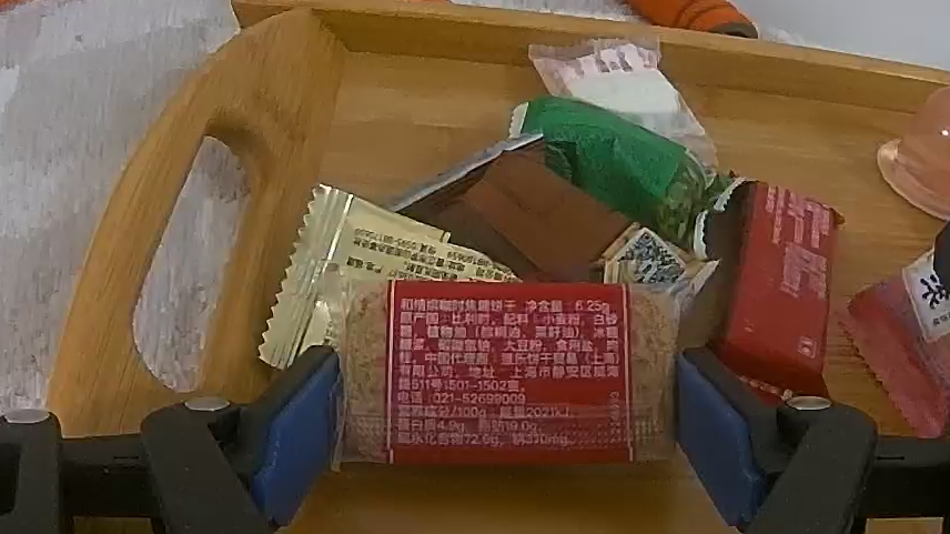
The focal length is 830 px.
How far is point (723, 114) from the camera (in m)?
0.277
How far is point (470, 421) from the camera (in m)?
0.141
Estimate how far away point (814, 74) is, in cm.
28.9
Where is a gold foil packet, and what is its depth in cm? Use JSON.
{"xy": [349, 240], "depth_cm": 16.9}
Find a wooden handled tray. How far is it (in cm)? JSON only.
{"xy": [366, 94], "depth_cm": 25.9}
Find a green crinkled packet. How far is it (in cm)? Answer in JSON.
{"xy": [614, 160], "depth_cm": 20.7}
